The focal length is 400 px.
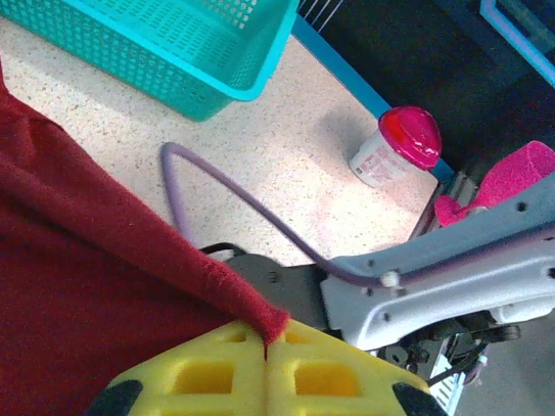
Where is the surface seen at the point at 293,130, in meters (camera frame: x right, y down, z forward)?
(0.023, -0.114, 0.580)

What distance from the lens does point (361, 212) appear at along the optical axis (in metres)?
0.575

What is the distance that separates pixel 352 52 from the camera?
28.38 inches

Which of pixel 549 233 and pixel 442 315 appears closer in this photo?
pixel 549 233

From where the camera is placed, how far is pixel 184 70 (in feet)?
1.280

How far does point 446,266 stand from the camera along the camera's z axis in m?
0.222

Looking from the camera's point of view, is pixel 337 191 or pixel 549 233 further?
pixel 337 191

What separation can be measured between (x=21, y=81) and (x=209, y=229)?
260 millimetres

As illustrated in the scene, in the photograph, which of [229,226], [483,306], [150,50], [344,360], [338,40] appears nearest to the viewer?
[344,360]

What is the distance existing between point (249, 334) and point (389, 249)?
18.6cm

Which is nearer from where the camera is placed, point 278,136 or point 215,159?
point 215,159

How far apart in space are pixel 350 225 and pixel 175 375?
0.500m

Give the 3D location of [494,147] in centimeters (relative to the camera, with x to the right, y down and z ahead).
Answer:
(36.7, -10.3, 68.3)

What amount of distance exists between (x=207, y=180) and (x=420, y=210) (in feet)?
1.155

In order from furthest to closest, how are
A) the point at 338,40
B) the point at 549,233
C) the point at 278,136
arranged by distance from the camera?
the point at 338,40, the point at 278,136, the point at 549,233

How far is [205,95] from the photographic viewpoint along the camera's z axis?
1.434ft

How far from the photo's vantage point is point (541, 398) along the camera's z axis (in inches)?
23.21

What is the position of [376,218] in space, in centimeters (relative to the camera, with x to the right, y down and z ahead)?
(14.3, 1.4, 58.4)

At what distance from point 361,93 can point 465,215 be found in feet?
0.881

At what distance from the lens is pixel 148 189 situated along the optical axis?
1.420 feet

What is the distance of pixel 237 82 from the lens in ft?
1.632

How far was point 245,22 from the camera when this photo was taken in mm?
590
